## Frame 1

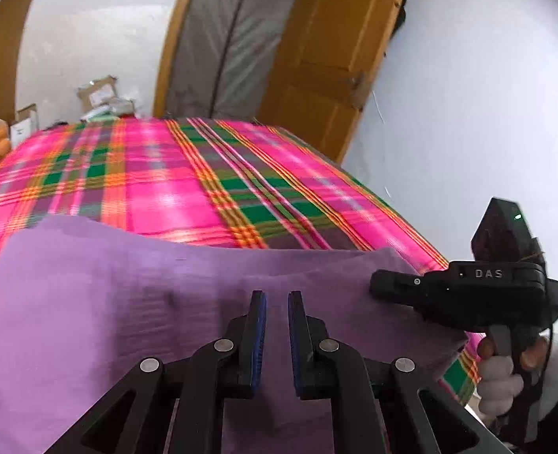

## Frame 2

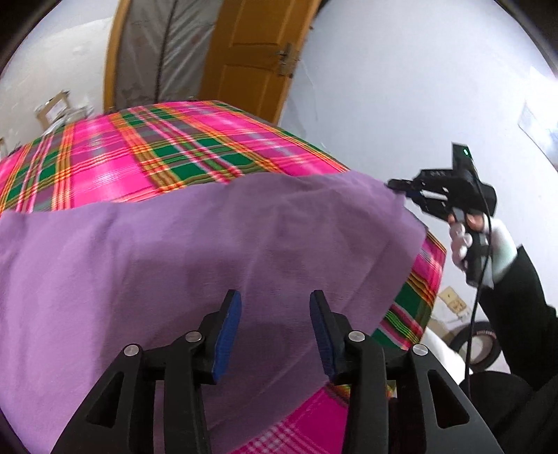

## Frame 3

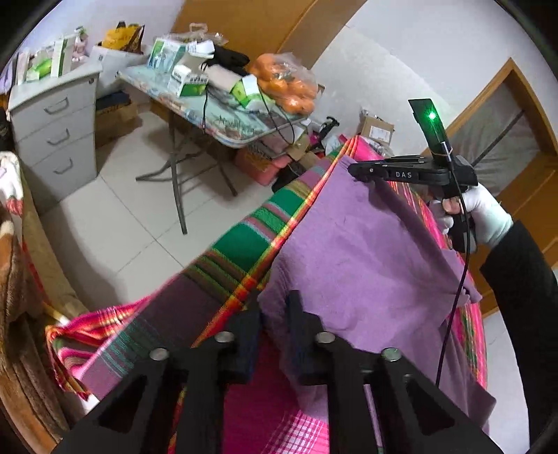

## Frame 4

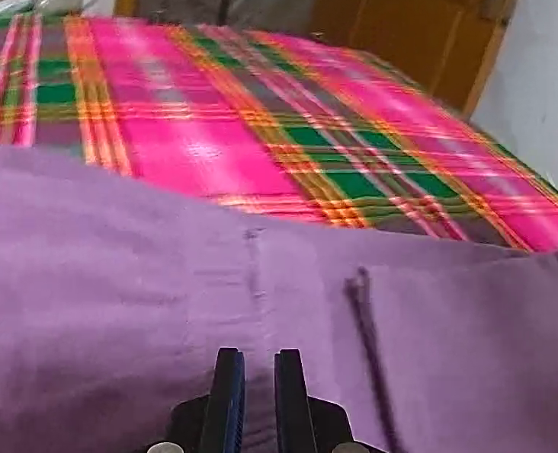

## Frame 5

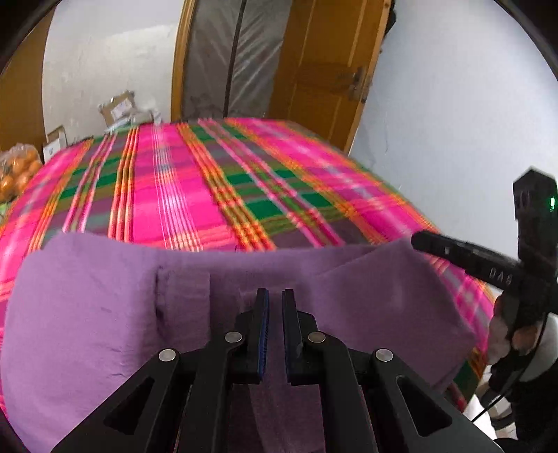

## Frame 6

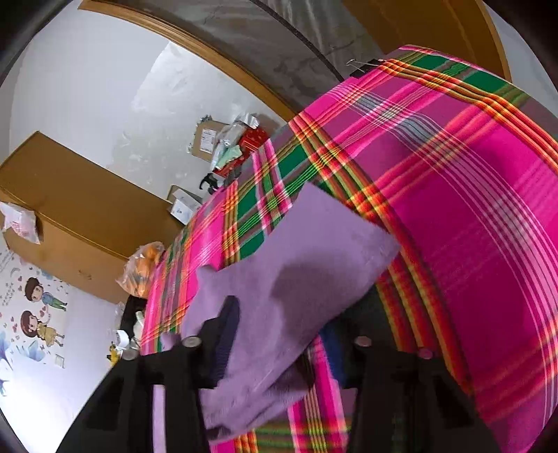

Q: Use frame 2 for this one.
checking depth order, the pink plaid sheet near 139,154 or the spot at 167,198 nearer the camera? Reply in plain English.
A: Between the pink plaid sheet near 139,154 and the spot at 167,198, the one closer to the camera is the spot at 167,198.
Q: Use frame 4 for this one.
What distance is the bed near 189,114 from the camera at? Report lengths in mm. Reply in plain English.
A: From the look of it, the bed near 189,114 is 365 mm from the camera.
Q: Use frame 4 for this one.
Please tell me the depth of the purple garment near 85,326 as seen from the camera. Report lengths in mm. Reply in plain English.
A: The distance between the camera and the purple garment near 85,326 comes out to 145 mm.
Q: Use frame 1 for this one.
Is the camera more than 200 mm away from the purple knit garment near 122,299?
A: Nope
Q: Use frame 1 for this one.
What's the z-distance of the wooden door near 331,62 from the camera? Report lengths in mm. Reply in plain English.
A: From where the picture was taken, the wooden door near 331,62 is about 1021 mm away.
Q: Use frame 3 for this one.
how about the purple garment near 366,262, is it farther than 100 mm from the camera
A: Yep
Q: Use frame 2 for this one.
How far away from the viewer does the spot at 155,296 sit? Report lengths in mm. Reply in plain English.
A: In camera coordinates, the spot at 155,296 has a depth of 118 mm.
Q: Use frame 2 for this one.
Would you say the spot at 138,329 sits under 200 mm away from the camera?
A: Yep
